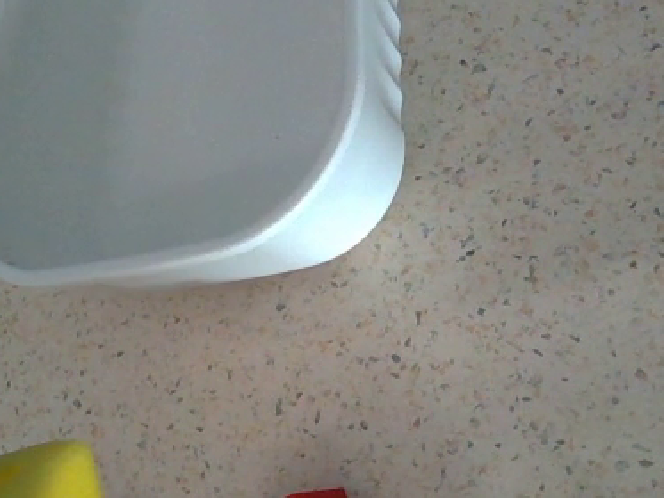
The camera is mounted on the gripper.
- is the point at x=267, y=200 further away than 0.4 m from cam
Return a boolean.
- False
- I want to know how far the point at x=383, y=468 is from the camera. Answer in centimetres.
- 22.8 cm.
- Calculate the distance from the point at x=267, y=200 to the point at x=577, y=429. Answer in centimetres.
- 14.1 cm.
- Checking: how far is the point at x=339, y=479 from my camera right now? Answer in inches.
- 9.2 in.
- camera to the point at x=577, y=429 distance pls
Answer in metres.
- 0.203 m.
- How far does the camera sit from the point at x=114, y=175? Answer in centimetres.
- 31.8 cm.
